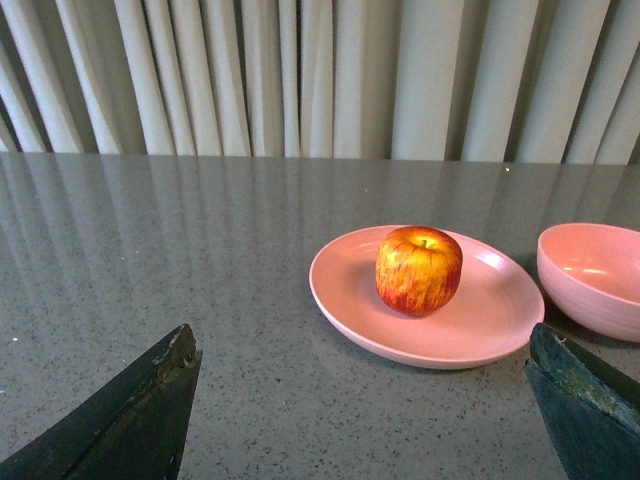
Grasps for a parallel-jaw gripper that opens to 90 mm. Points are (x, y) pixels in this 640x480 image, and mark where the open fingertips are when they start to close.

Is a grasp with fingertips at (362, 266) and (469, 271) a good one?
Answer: Yes

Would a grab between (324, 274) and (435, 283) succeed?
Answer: No

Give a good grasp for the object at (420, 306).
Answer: [[364, 265], [473, 282]]

